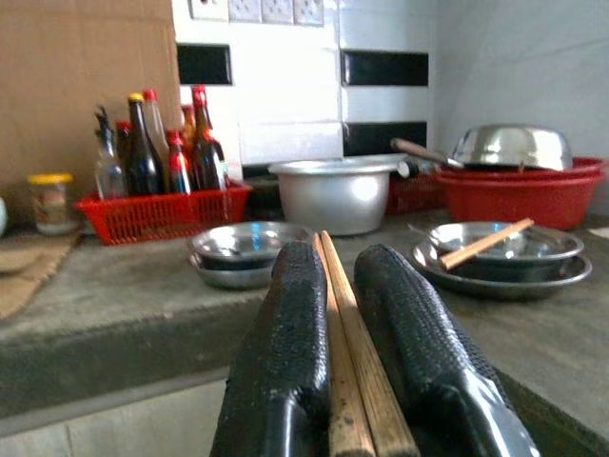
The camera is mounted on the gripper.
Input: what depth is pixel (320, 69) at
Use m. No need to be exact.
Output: 1.01
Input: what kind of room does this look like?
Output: a kitchen
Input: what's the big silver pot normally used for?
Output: cooking food
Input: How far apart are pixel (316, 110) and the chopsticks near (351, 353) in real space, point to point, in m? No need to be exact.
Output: 1.00
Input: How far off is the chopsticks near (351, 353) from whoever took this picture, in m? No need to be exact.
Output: 0.07
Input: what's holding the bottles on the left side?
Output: a red plastic basket
